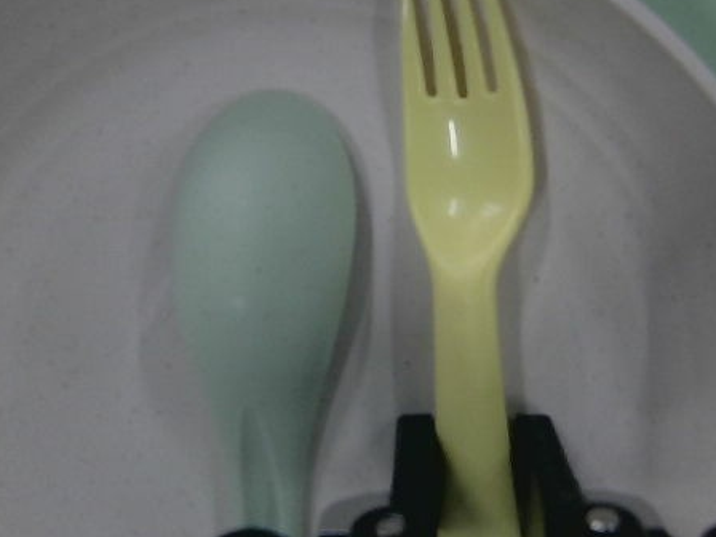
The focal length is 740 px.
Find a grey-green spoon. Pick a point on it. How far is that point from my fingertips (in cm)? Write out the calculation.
Where the fingertips would meet: at (474, 463), depth ≈ 16.0 cm
Grey-green spoon: at (264, 258), depth ≈ 13.9 cm
Forward = object depth - fingertip depth = 13.9 - 16.0 = -2.1 cm
Right of the fingertips ≈ -4.1 cm
Down from the fingertips ≈ -4.6 cm
Straight-line distance = √(forward² + right² + down²) = √((-2.1)² + (-4.1)² + (-4.6)²) = 6.5 cm
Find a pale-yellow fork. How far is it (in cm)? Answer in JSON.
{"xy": [464, 179], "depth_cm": 14.0}
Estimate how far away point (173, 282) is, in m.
0.147
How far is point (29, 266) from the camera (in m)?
0.153
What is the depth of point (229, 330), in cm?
13.9
